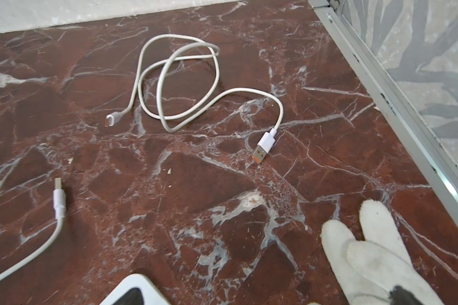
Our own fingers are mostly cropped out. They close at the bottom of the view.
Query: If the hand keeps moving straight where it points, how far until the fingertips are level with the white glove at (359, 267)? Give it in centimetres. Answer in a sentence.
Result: The forward distance from the fingertips along the gripper's axis to the white glove at (359, 267) is 7.3 centimetres.
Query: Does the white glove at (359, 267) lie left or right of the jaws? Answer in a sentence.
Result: To line up with the white glove at (359, 267), the gripper must shift right.
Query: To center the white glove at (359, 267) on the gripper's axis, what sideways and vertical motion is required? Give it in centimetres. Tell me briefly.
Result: You'd move 7.2 centimetres to the right and 6.8 centimetres down.
